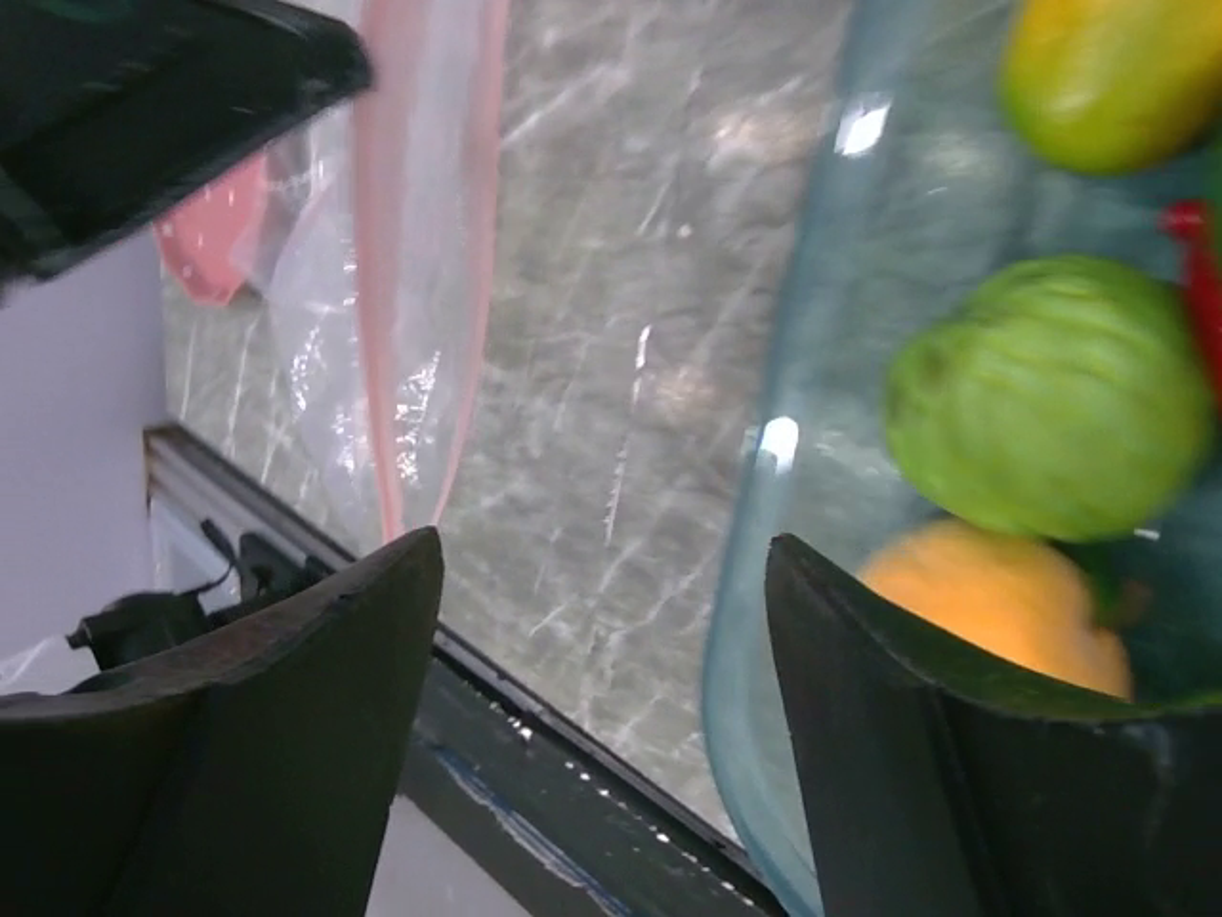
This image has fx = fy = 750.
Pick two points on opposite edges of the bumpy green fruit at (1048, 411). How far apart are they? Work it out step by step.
Actual size: about 6.9 cm
Endpoints: (1048, 258), (1048, 537)
Apparent size = 537 - 258 = 279 px
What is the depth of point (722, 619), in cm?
32.3
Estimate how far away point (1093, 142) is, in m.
0.173
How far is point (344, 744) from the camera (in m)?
0.099
